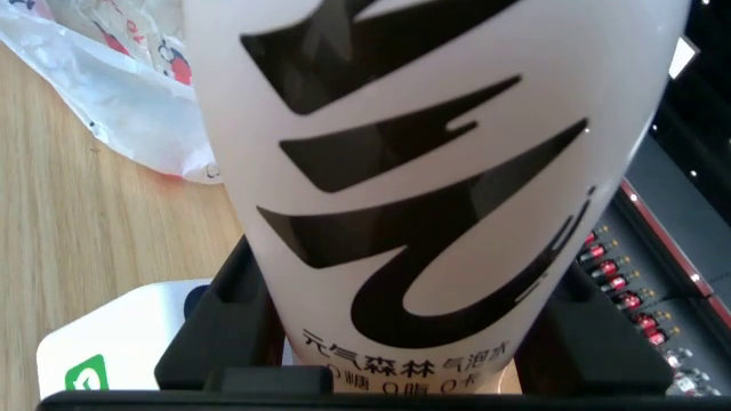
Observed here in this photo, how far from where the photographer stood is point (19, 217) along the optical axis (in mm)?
134

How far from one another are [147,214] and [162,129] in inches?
1.97

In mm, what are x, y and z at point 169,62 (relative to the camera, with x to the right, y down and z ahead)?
(-146, -108, 280)

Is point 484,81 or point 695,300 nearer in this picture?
point 484,81

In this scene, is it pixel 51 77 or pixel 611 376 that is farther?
pixel 51 77

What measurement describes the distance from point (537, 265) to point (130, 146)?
20.1 cm

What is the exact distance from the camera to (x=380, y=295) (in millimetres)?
61

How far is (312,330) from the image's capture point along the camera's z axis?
0.07 m

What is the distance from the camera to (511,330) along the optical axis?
0.07 metres

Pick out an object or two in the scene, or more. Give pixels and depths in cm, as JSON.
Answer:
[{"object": "light wood-grain worktop", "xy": [79, 217], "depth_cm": 15.4}]

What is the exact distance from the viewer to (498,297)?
0.207 ft

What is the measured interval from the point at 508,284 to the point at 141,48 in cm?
29.4

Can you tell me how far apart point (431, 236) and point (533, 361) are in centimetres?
5.0

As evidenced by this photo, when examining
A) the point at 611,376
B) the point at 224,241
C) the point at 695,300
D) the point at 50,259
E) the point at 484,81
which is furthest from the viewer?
the point at 695,300

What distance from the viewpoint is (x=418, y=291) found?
6.0 cm

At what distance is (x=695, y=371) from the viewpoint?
1.35 metres

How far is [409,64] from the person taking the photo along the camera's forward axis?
0.04 metres

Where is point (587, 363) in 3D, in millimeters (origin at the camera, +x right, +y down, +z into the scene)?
(40, 28, 67)
